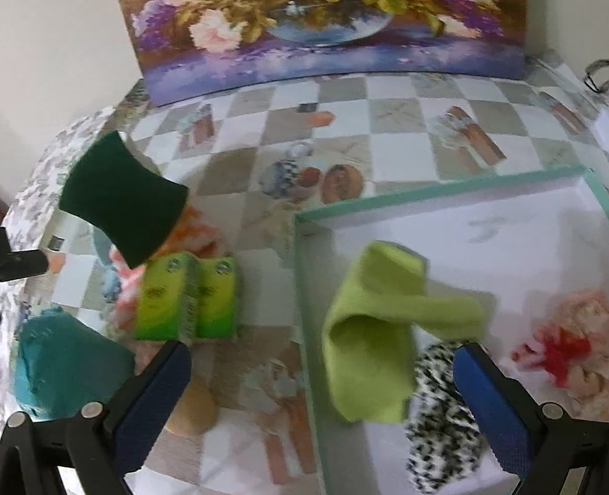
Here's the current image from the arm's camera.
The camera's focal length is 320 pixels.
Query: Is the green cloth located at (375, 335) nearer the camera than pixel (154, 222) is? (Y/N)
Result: Y.
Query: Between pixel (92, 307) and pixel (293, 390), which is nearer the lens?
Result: Pixel (293, 390).
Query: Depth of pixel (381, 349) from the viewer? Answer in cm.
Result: About 17.7 cm.
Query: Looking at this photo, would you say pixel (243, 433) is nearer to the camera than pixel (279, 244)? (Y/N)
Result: Y.
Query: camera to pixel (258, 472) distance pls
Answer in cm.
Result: About 17.3 cm.
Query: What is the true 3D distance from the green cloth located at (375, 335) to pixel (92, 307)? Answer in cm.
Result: About 28.1 cm.
